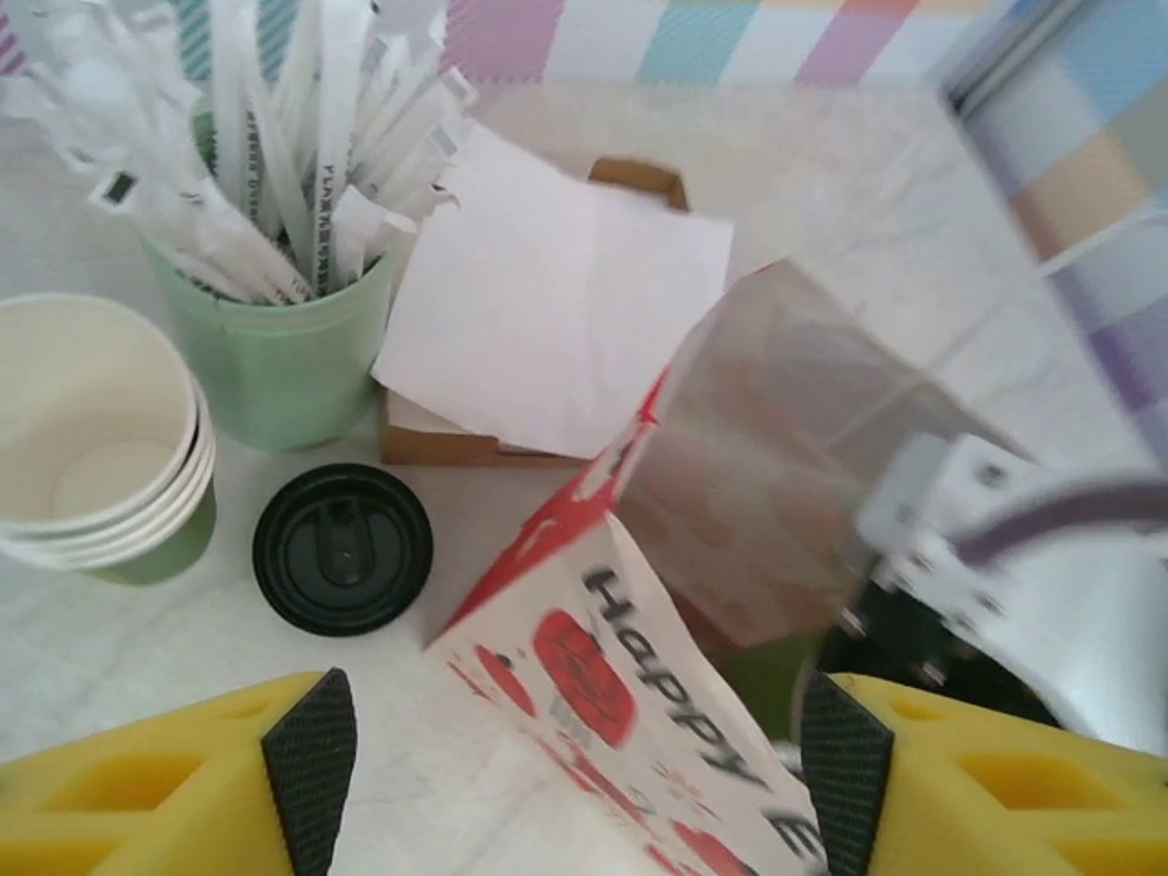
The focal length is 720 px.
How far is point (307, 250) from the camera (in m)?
0.33
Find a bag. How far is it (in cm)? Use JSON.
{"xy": [603, 694], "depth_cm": 23.4}
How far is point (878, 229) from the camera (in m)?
0.65
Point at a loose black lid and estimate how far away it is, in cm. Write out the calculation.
Position in the image: (342, 548)
Opposite edges: (252, 550), (433, 550)
Apparent span = 433 - 252 = 181 px
Actual span ≈ 9.0 cm
Distance from the camera = focal length * actual span / apparent span = 720 * 9.0 / 181 = 35.8 cm
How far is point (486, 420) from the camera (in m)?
0.41
